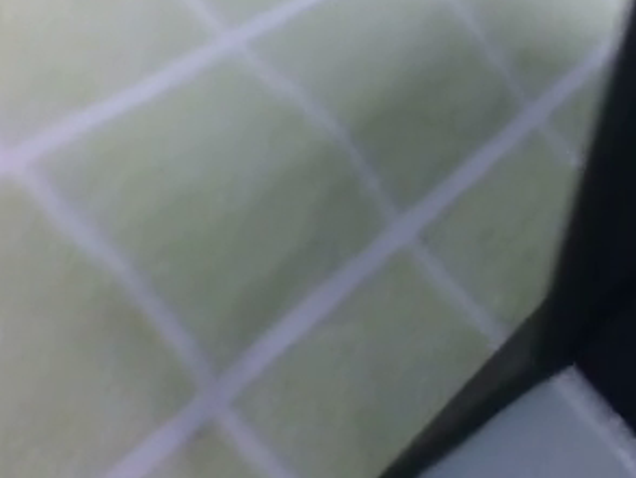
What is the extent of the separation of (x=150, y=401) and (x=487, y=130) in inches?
3.49

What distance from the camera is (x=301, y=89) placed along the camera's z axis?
0.204 metres

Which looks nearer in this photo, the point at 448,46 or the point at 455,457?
the point at 455,457

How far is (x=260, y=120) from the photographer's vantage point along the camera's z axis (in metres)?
0.195

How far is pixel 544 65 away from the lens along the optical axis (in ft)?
0.795

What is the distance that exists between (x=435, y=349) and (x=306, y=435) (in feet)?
0.095

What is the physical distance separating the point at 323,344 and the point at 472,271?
3.5 centimetres

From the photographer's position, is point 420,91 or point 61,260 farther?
point 420,91

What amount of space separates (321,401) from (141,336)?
0.026m

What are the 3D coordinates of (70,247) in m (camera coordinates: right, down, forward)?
(-0.031, 0.001, 0.166)

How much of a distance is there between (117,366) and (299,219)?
1.58 inches

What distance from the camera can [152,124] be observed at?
0.184 m

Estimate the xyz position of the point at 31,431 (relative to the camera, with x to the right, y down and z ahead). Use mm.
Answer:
(-33, 22, 151)

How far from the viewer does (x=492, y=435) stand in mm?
164

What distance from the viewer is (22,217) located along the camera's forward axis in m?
0.165

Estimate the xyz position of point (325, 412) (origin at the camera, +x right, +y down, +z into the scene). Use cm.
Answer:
(0.1, 2.3, 17.4)

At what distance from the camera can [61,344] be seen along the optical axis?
0.520 ft

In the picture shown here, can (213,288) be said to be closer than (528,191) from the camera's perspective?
Yes

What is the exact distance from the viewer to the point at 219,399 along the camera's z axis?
0.167m

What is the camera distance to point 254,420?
0.168 meters

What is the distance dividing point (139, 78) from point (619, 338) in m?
0.085
